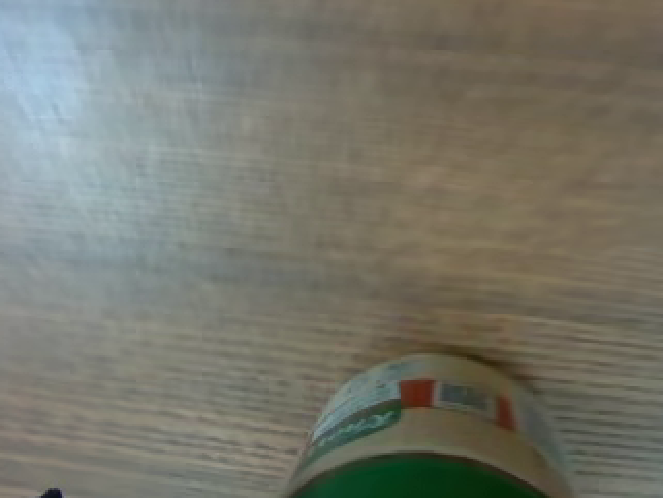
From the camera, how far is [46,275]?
0.189 meters

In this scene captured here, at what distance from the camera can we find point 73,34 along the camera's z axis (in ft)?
0.581

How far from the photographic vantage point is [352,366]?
0.176 m

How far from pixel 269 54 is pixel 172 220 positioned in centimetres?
4.9

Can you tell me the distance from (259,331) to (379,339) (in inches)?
1.26

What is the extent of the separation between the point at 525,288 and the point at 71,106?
0.409 ft

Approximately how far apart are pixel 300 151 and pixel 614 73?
7.7 cm

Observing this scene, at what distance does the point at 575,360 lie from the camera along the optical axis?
0.539ft

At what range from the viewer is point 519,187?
161 millimetres

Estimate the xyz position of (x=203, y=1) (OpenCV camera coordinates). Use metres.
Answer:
(-0.030, -0.060, 0.170)

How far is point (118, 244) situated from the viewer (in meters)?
0.183

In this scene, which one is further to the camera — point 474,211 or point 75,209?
point 75,209

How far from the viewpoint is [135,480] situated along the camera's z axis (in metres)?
0.193

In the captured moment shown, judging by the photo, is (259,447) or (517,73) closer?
(517,73)

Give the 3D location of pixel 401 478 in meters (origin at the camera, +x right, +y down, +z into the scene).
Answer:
(0.011, 0.037, 0.105)

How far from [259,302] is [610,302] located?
9.0 cm

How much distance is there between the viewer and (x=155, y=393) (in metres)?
0.188

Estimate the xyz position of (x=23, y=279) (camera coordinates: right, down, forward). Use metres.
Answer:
(-0.083, 0.009, 0.190)

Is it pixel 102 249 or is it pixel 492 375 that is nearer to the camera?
pixel 492 375

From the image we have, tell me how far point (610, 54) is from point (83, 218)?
0.139m

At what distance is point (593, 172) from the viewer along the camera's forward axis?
15.7 centimetres
